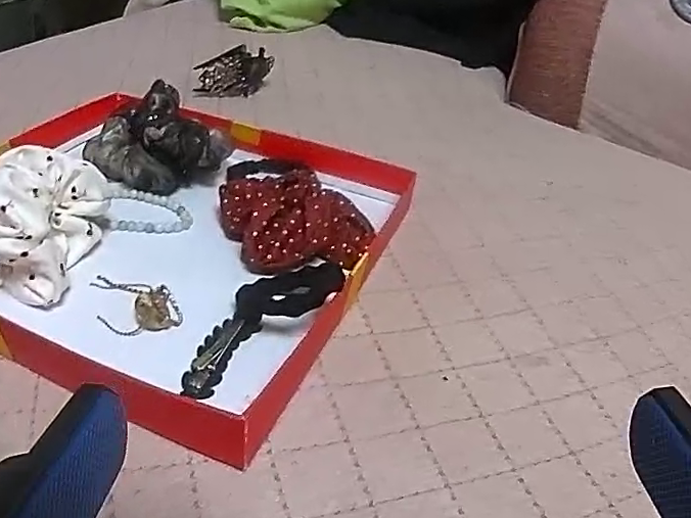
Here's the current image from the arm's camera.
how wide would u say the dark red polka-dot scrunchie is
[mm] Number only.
87
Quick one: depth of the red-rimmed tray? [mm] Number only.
227
